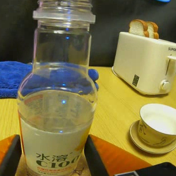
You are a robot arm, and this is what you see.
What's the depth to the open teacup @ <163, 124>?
It's 0.234 m away.
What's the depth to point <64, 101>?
It's 0.088 m away.
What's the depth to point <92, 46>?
It's 0.537 m away.
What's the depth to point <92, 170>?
It's 0.111 m away.
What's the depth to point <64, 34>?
It's 0.077 m away.
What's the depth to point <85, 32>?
It's 0.083 m away.
